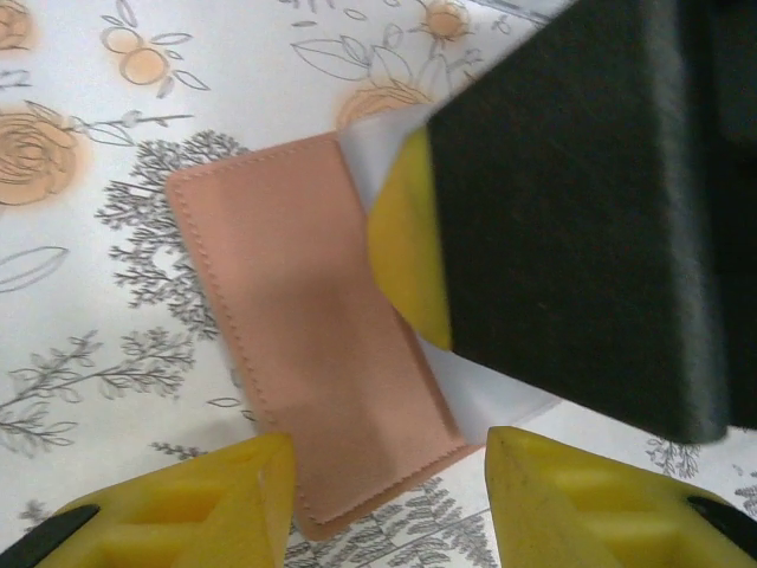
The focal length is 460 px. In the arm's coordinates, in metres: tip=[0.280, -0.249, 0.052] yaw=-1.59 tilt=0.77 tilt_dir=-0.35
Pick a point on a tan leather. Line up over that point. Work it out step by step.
Tan leather: pixel (335, 372)
Where the gripper would land: (352, 442)
Gap right in the image ~ -0.005 m
Gap up in the image ~ 0.019 m
Image right, in the arm's axes = (cos(yaw), sin(yaw)) = (cos(-1.59), sin(-1.59)) = (-0.019, -1.000)
Image up, in the arm's axes = (-sin(yaw), cos(yaw)) = (1.000, -0.019)
Move = gap right * image right + gap up * image up = -0.005 * (-0.019, -1.000) + 0.019 * (1.000, -0.019) = (0.019, 0.005) m
Target = tip + move = (0.280, -0.249) + (0.019, 0.005) = (0.299, -0.244) m
Distance to move = sqrt(0.019**2 + 0.005**2) = 0.01965 m
Lined up before moving (within 0.02 m)? 0.01965 < 0.02, so yes
